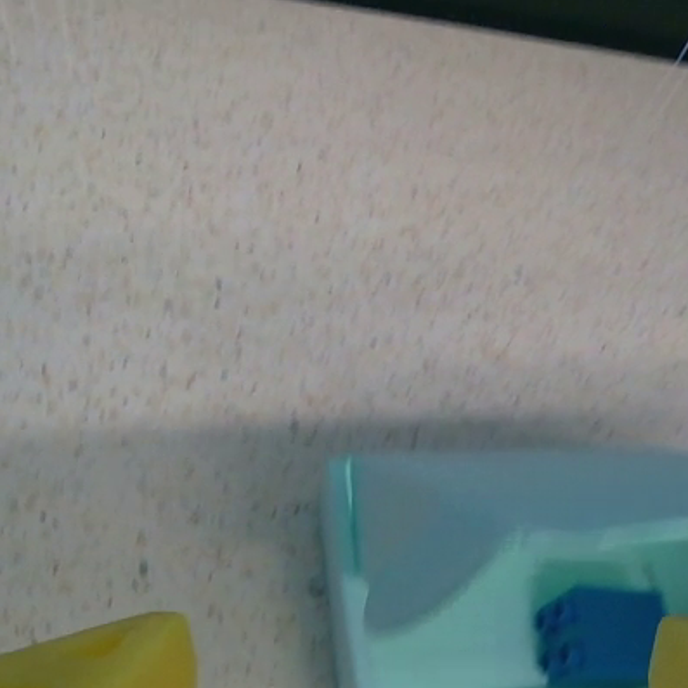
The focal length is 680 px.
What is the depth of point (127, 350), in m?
0.294
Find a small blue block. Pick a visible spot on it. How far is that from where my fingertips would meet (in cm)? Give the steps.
Where the fingertips would meet: pixel (421, 649), depth: about 9.3 cm
Small blue block: pixel (595, 631), depth: about 25.8 cm
Forward = object depth - fingertip depth = 25.8 - 9.3 = 16.5 cm
Right of the fingertips: about 6.9 cm
Down from the fingertips: about 5.4 cm
Total distance = sqrt(forward^2 + right^2 + down^2) = sqrt(16.5^2 + 6.9^2 + 5.4^2) = 18.7 cm
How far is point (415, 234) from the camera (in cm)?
38.4
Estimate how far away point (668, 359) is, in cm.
38.9
